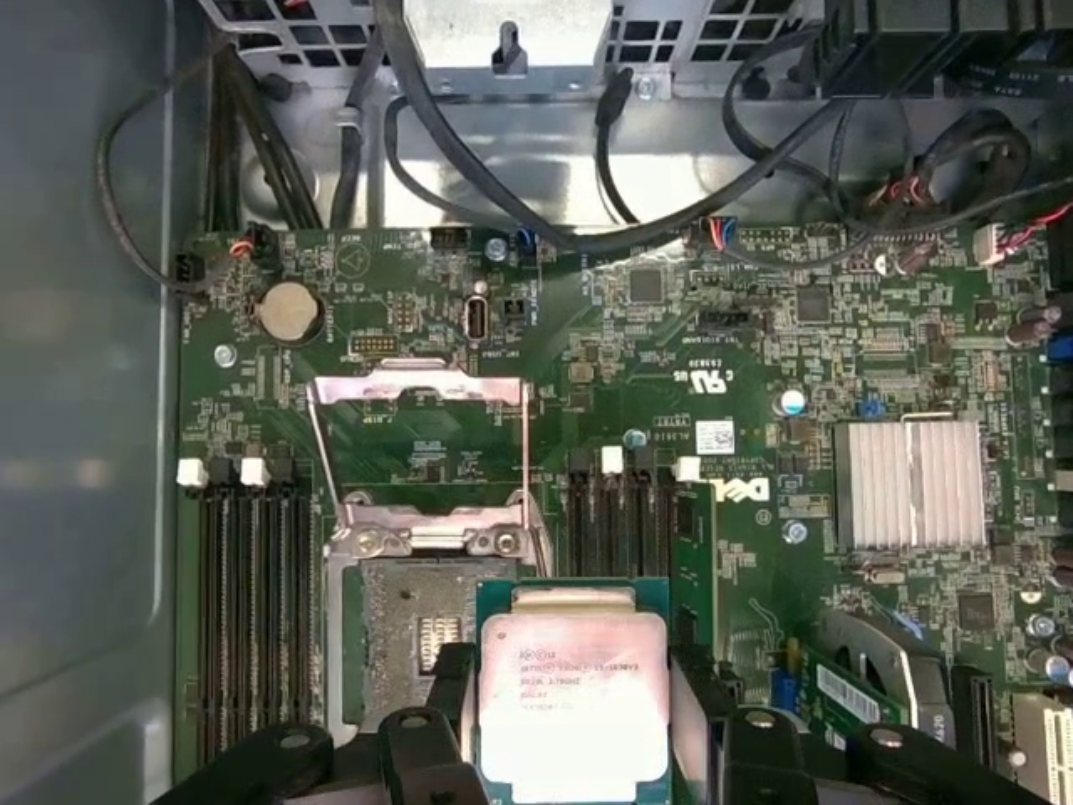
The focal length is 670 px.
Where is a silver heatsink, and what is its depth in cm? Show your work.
Pixel: (911, 477)
Opposite edges: (838, 487), (982, 482)
Size in pixels = √((982 − 838)² + (487 − 482)²) = 144 px
True size ≈ 4.6 cm
Distance from the camera = focal length × true size / size in pixels = 670 × 4.6 / 144 = 21.4 cm
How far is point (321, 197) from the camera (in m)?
0.250
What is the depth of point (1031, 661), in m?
0.222
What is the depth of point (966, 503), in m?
0.215
